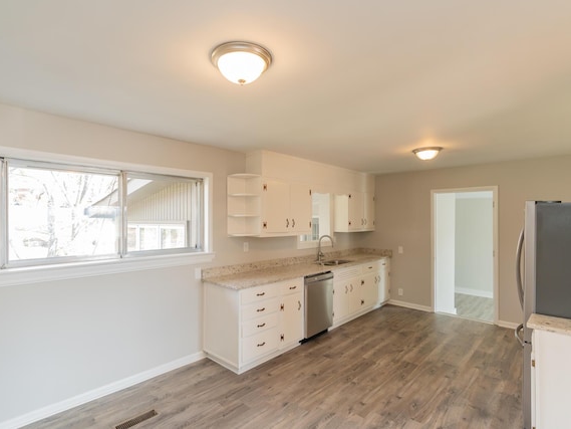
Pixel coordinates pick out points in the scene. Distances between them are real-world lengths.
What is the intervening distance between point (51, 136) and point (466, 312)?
21.7 ft

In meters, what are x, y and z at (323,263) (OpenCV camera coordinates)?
(0.59, 0.77, 4.78)

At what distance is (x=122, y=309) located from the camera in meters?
2.84

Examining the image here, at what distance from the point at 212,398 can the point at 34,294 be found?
1.72 metres

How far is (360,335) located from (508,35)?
3.73m

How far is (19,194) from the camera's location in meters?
2.38

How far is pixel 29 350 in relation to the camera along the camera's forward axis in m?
2.33

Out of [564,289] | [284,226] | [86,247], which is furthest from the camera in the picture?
[284,226]

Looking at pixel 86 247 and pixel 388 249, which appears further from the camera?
pixel 388 249

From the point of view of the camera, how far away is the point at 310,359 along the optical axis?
347cm

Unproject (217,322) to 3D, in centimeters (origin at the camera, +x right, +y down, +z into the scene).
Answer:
(-75, 118, 331)

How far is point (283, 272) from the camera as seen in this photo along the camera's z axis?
3862 millimetres

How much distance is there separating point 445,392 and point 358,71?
9.48ft

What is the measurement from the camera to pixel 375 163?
474 centimetres

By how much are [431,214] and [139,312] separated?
15.3 ft

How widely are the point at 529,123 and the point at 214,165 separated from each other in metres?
3.17

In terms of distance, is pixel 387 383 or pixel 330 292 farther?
pixel 330 292

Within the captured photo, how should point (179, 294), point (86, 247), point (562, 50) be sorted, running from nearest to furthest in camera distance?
1. point (562, 50)
2. point (86, 247)
3. point (179, 294)

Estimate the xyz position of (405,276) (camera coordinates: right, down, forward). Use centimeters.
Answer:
(218, 113, 557)

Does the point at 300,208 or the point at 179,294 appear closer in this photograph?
the point at 179,294

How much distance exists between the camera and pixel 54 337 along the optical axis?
96.2 inches

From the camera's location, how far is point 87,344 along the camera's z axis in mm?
2618

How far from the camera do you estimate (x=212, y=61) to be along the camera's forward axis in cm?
165
